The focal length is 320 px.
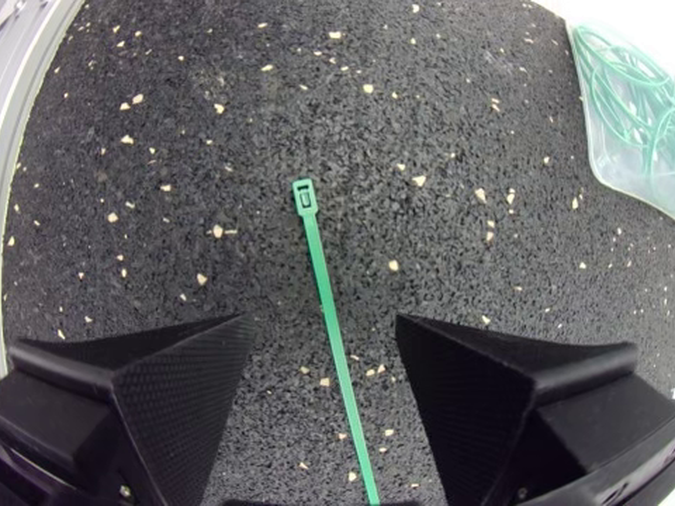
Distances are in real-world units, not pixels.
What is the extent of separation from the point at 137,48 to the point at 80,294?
0.451ft

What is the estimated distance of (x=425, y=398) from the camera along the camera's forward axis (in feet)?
0.295

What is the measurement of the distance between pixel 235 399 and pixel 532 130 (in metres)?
0.204

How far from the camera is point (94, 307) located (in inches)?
4.89

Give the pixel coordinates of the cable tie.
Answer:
[311,239]

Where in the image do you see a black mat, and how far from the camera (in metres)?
(483, 155), 0.140 metres

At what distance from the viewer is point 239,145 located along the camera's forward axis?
0.429 feet

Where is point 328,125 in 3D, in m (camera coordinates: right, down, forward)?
(-0.004, -0.056, 0.134)

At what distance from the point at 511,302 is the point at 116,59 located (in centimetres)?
25.1

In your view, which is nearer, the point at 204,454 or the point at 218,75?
the point at 204,454

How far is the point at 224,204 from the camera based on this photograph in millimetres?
130

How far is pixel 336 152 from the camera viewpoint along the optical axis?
0.440 ft

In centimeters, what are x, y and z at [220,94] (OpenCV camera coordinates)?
(-5.5, -7.4, 13.0)

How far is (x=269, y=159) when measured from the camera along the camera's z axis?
0.433 ft

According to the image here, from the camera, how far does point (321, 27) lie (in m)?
0.134

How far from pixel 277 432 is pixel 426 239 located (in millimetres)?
113

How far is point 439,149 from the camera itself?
0.138m

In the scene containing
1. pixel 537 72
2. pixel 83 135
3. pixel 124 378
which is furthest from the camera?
pixel 537 72
